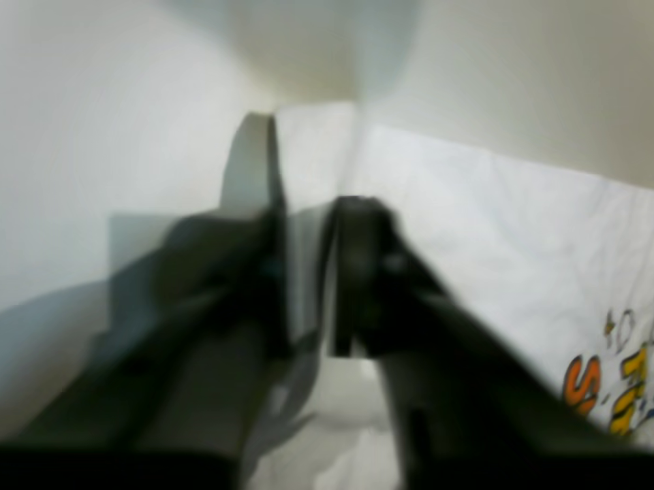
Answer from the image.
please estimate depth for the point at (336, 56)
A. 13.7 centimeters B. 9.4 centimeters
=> A
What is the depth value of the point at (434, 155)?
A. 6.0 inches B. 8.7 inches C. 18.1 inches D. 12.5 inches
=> A
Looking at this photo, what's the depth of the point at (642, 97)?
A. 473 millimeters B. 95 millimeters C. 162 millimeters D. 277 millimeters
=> D
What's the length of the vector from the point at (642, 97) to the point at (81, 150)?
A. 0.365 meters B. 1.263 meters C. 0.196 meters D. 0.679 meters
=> A
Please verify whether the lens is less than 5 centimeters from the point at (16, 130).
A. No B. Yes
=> A
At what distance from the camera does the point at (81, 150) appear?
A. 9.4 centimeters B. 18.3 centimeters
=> A
